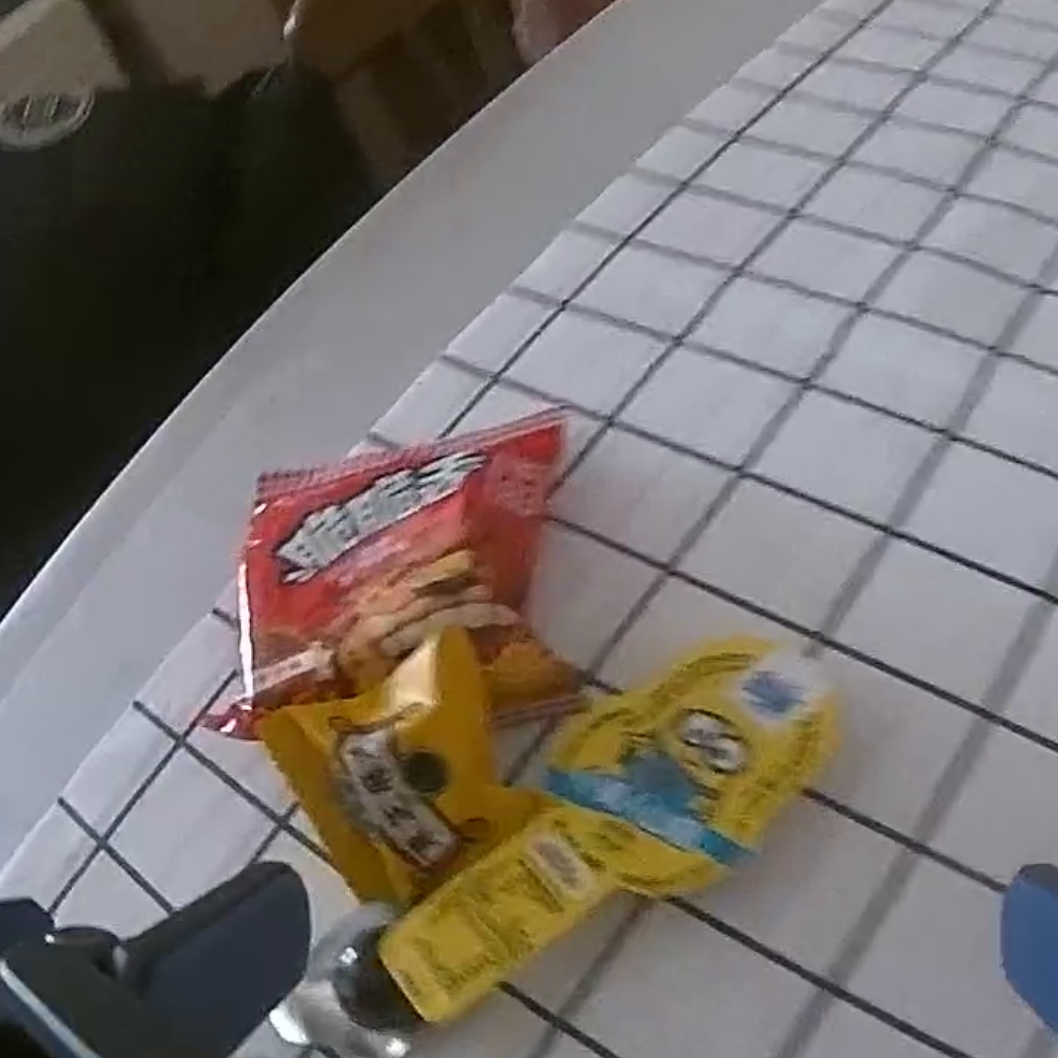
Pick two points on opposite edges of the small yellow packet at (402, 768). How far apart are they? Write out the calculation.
Actual size ≈ 4.7 cm
Edge pixels: (367, 693), (453, 875)
Size in pixels = √((453 - 367)² + (875 - 693)²) = 201 px
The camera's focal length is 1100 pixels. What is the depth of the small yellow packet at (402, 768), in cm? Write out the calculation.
Depth = focal length · actual size / size in pixels = 1100 · 4.7 / 201 = 25.7 cm
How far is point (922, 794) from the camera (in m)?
0.247
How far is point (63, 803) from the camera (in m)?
0.289
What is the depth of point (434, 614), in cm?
25.7
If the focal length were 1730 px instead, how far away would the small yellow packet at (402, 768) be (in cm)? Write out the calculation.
Depth = focal length · actual size / size in pixels = 1730 · 4.7 / 201 = 40.5 cm
